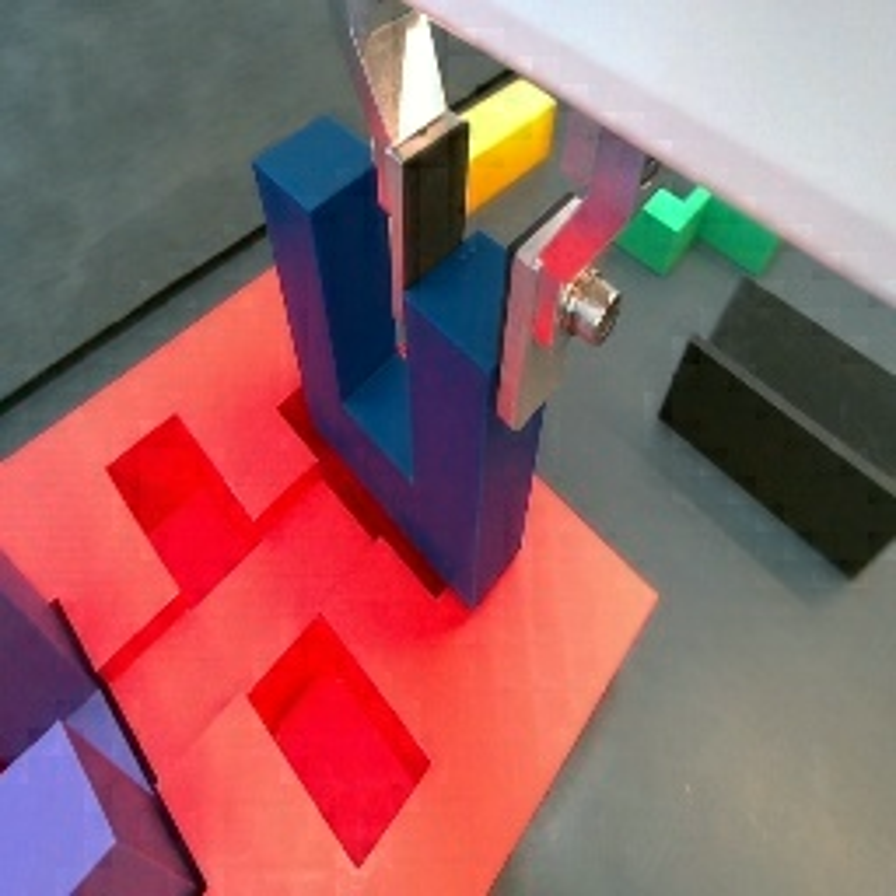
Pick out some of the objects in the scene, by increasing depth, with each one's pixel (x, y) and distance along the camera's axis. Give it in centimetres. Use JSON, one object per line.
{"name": "purple block", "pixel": [71, 820], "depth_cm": 12.5}
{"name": "red board with slots", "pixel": [306, 705], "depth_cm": 23.6}
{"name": "green block", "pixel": [666, 225], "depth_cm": 37.6}
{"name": "green block", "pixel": [726, 229], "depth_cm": 40.3}
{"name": "yellow block", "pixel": [512, 127], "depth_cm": 41.5}

